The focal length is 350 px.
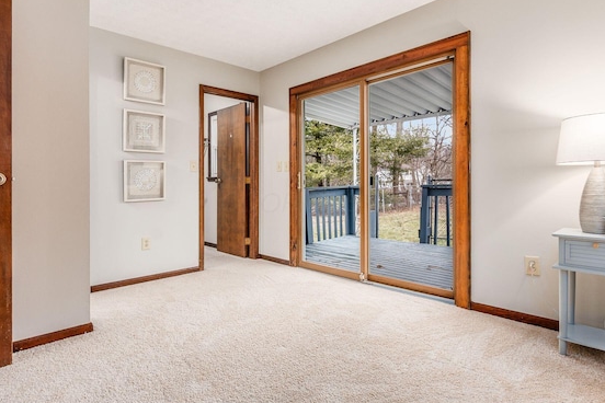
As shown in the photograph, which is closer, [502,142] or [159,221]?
[502,142]

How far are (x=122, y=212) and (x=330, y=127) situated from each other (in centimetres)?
233

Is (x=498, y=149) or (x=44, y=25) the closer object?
(x=44, y=25)

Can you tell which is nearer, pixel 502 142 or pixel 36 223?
pixel 36 223

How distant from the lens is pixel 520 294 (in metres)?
2.35

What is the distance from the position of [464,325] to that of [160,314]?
6.53 feet

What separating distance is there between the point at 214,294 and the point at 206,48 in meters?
2.37

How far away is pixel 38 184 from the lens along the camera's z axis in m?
1.90

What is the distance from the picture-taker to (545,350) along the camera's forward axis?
192 cm

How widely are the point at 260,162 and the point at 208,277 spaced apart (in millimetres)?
1501

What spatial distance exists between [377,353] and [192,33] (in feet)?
9.75

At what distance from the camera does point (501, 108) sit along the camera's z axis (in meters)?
2.41

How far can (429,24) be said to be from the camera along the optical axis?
274cm

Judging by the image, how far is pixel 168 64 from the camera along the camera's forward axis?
3.43 meters

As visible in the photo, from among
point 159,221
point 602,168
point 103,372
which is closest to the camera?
point 103,372

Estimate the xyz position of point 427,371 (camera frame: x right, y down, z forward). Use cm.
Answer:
(59, 80, 169)

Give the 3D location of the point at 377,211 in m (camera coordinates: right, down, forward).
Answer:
(0.92, 0.13, 4.39)

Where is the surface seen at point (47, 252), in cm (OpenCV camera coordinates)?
(-142, 28, 193)

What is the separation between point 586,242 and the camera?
1820mm

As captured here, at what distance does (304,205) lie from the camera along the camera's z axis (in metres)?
3.91

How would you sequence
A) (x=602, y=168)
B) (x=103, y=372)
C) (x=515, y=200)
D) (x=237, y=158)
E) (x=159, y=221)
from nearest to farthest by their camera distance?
(x=103, y=372), (x=602, y=168), (x=515, y=200), (x=159, y=221), (x=237, y=158)

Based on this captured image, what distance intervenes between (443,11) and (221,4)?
1648 mm

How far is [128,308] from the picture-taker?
2.53m
